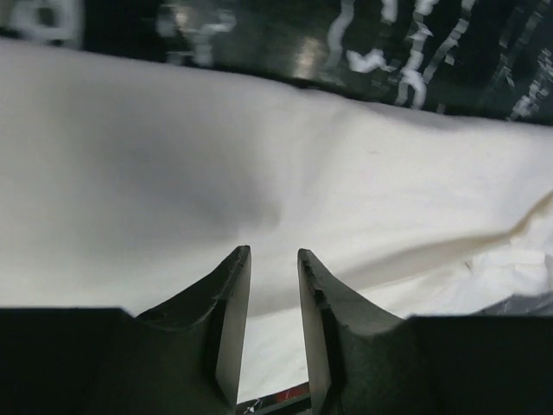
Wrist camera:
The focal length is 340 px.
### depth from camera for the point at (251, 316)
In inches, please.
8.2 inches

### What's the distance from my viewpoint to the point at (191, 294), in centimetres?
8.9 centimetres

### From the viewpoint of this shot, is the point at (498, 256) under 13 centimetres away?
No

